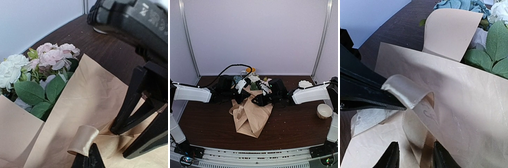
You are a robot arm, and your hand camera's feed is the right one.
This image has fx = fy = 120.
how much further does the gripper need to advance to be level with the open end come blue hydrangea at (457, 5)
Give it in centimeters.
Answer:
16.3cm in the pointing direction.
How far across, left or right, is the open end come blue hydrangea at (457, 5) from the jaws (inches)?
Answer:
Estimate: 3.2in to the right.
